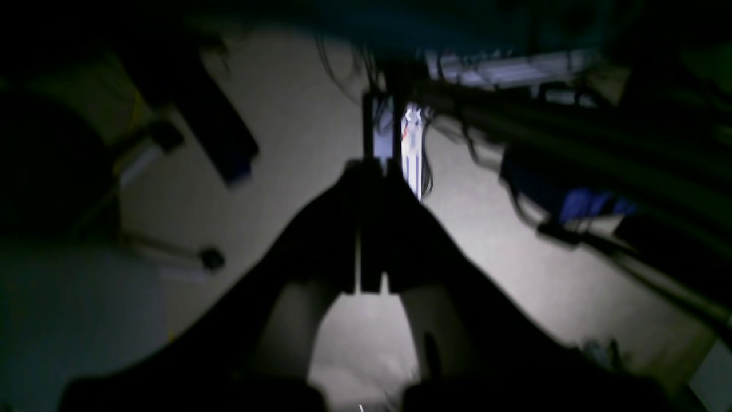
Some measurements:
Q1. Distance from camera to pixel (x=342, y=113): does it exceed 2000mm? True or false?
A1. False.

Q2. What distance separates pixel (x=246, y=219) from the camera?
A2. ~1000mm.

Q3. Say the depth of pixel (x=310, y=168).
A3. ~972mm.

Q4. Kindly provide the distance between pixel (x=262, y=208) and pixel (x=310, y=168).
A4. ~202mm.

Q5. What is the distance between the camera and pixel (x=255, y=209)?
A5. ~993mm.

Q6. How far back from the lens is pixel (x=262, y=208)?
A6. ~996mm.

